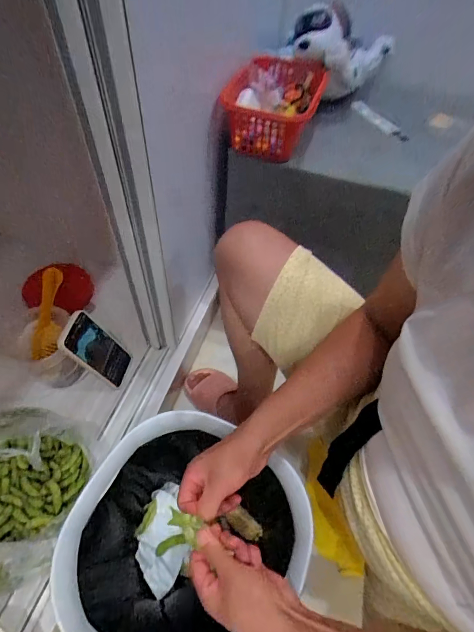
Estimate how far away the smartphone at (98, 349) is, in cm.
63.3
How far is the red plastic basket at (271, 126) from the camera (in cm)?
59.8
